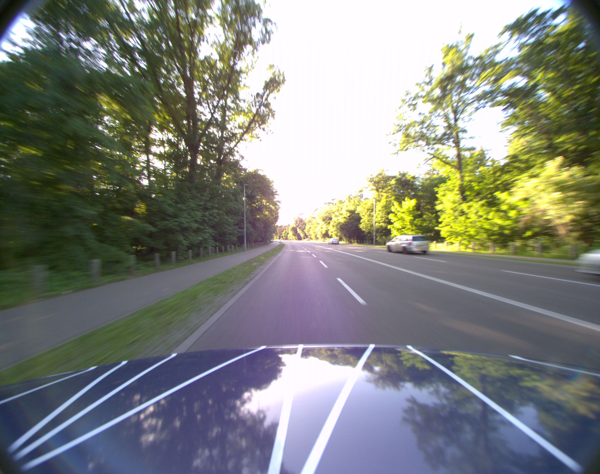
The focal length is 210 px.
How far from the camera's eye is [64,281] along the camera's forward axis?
23.7 ft

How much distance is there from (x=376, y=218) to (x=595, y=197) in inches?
1169

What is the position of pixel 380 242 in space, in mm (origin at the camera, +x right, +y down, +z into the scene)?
(14099, 635, 37422)

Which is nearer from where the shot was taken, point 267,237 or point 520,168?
point 520,168

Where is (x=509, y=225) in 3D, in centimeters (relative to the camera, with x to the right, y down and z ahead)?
(1614, -110, 1629)

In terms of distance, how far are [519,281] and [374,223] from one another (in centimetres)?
3475

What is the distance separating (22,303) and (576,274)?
685 inches

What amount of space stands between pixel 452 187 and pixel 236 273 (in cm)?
2543

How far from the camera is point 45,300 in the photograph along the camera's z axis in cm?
579

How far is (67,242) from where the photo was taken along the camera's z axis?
8.41 m

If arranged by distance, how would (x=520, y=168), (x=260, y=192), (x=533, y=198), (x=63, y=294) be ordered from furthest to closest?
(x=260, y=192) → (x=520, y=168) → (x=533, y=198) → (x=63, y=294)

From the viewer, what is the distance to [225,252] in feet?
75.2

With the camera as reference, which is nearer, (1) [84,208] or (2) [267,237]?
(1) [84,208]

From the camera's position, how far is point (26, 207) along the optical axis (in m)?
7.98

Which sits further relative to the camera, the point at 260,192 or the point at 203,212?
the point at 260,192

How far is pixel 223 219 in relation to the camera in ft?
62.9

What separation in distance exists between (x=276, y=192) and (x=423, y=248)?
40297mm

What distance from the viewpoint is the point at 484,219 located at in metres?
19.3

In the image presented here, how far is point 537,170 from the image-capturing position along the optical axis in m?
17.0

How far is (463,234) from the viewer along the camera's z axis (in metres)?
19.9

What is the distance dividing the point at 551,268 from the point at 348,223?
42738 mm

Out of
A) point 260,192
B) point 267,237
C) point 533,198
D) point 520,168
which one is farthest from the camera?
point 267,237

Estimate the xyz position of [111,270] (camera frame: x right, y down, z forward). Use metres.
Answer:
(-7.90, 1.28, 8.76)
